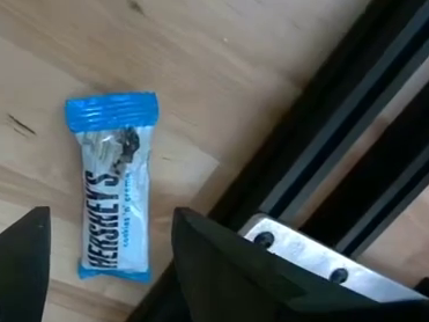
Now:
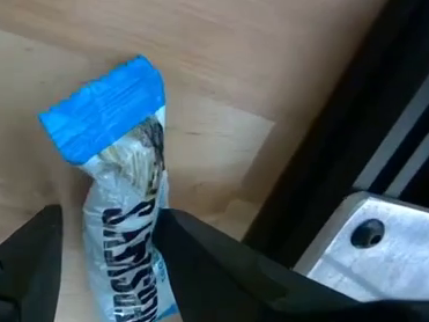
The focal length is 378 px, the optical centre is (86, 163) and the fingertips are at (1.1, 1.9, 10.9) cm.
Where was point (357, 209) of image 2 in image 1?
[258, 223]
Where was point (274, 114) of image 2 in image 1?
[220, 157]
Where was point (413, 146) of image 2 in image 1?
[297, 190]
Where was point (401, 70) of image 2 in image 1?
[295, 143]
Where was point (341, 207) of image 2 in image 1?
[250, 221]
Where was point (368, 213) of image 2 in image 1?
[264, 227]
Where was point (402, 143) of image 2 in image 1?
[290, 187]
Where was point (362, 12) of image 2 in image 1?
[280, 104]
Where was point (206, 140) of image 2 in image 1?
[175, 165]
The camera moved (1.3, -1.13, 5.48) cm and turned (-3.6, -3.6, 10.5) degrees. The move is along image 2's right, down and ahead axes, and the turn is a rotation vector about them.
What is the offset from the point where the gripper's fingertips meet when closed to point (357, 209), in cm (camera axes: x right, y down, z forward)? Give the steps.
In image 1: (258, 223)
Lens distortion: small
Without the rotation = (258, 223) rotated by (3.6, 3.6, -10.5) degrees = (293, 165)
Disparity in x = 293 - 357 = -64 px
Pixels from centre = 293 - 86 = 207 px
Depth = (focal length × move right - pixels from centre × move ahead) / disparity = (378 × 1.3 - 207 × 5.48) / (-64) = (491.4 - 1134.36) / (-64) = -642.96 / (-64) = 10.0 cm
Right of the camera = (x - centre x) × depth / focal length = (357 - 86) × 10.0 / 378 = 7.2 cm
Down from the camera = (y - centre y) × depth / focal length = (209 - 163) × 10.0 / 378 = 1.2 cm
Offset = (right, down, depth) - fingertips = (7.2, 1.2, 10.0) - (1.1, 1.9, 10.9) = (6.1, -0.7, -0.9) cm
Between the fingers? no
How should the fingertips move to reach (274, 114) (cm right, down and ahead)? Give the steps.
In image 1: (220, 157)
Lens distortion: small
Without the rotation = (220, 157) rotated by (3.6, 3.6, -10.5) degrees = (242, 106)
Disparity in x = 242 - 274 = -32 px
Pixels from centre = 242 - 86 = 156 px
Depth = (focal length × move right - pixels from centre × move ahead) / disparity = (378 × 1.3 - 156 × 5.48) / (-32) = (491.4 - 854.88) / (-32) = -363.48 / (-32) = 11.4 cm
Right of the camera = (x - centre x) × depth / focal length = (274 - 86) × 11.4 / 378 = 5.7 cm
Down from the camera = (y - centre y) × depth / focal length = (114 - 163) × 11.4 / 378 = -1.5 cm
Offset = (right, down, depth) - fingertips = (5.7, -1.5, 11.4) - (1.1, 1.9, 10.9) = (4.6, -3.4, 0.5) cm
Between the fingers? no
